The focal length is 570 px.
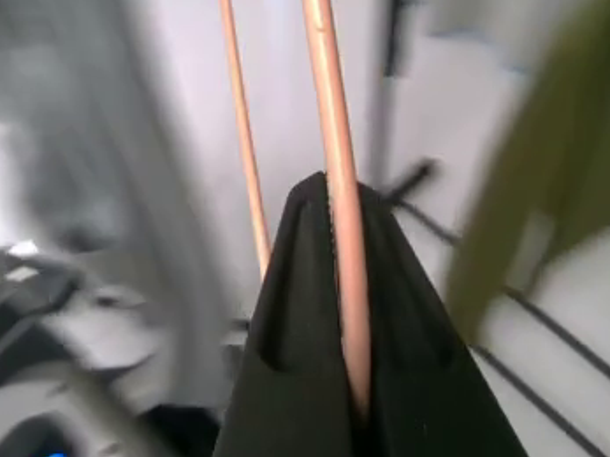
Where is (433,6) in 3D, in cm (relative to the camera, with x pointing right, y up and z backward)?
(34.1, 59.3, -150.3)

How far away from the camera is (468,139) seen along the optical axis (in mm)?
1400

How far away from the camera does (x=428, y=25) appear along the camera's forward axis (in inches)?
60.94

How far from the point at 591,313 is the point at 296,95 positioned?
86.1cm

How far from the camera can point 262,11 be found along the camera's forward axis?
1.64 metres

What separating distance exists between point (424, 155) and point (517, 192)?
2.745 ft

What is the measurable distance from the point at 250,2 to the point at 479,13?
65.1 cm

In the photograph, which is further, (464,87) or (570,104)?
(464,87)

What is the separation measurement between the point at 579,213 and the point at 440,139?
2.489 ft

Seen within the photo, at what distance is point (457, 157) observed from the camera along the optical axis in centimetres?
137.9

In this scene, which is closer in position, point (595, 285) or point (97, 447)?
point (97, 447)

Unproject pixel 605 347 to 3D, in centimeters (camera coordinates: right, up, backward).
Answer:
(59.7, -23.5, -115.1)

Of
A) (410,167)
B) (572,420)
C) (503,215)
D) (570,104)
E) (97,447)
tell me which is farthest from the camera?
(410,167)

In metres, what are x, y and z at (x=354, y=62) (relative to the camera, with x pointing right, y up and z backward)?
(0.132, 0.451, -1.533)

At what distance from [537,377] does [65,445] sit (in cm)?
97.1

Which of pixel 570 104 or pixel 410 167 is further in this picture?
pixel 410 167

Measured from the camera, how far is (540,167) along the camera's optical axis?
55.0cm

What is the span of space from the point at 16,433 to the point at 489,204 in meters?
0.47

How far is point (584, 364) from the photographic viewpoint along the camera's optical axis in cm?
113.4

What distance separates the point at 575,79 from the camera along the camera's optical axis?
46.8cm

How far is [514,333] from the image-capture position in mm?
1169

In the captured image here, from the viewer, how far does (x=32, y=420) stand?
39.7 centimetres

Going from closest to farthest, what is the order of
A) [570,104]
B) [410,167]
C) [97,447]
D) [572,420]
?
1. [97,447]
2. [570,104]
3. [572,420]
4. [410,167]
